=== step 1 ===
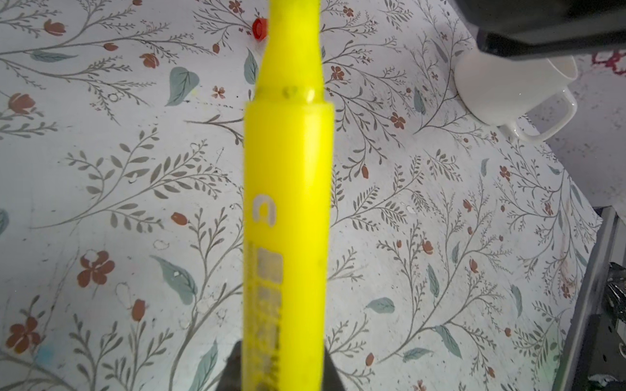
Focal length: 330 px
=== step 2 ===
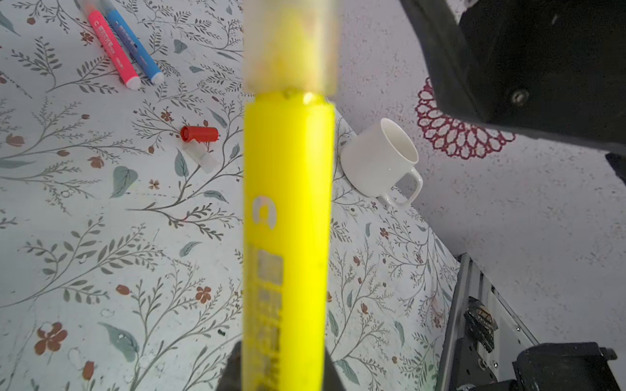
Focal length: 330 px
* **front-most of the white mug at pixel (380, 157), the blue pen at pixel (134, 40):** blue pen
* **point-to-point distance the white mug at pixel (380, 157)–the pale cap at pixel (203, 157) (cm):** 25.8
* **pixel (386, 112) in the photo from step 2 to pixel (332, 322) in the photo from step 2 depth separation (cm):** 30.2
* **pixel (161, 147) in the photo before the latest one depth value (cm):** 19.4
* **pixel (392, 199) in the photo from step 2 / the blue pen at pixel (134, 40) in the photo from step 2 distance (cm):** 42.5
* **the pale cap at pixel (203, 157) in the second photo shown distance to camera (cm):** 34.0
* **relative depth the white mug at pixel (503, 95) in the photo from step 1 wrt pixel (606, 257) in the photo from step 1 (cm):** -8.3
